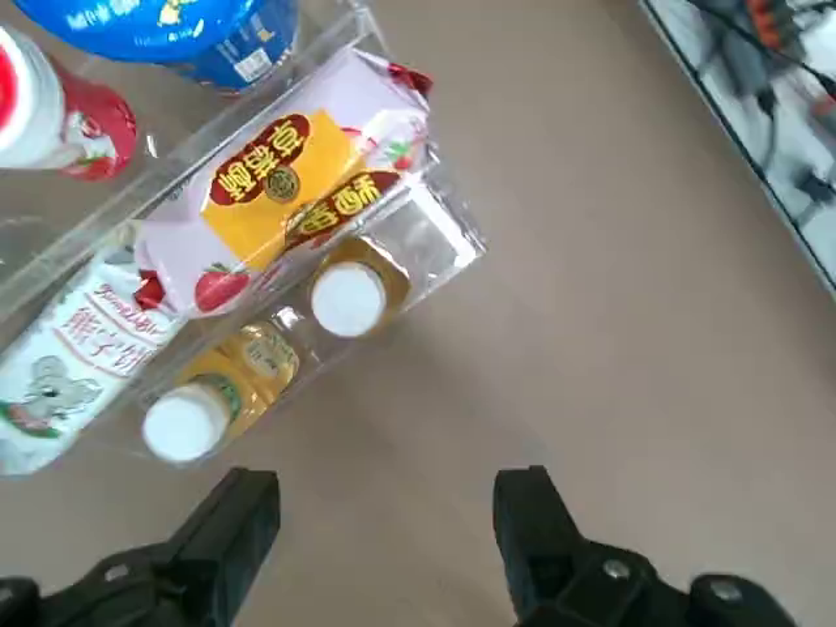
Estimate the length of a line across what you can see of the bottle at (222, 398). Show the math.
Physical size ≈ 5.7 cm
Endpoints: (191, 364), (248, 427)
Apparent size = √((248 - 191)² + (427 - 364)²) = 85 px
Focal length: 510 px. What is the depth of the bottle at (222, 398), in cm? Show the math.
Depth = focal length × physical size / apparent size = 510 × 5.7 / 85 = 34.2 cm
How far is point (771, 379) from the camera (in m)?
0.466
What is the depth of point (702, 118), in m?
0.426
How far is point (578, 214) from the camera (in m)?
0.434
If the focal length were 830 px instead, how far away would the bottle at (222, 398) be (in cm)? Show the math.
Depth = focal length × physical size / apparent size = 830 × 5.7 / 85 = 55.7 cm
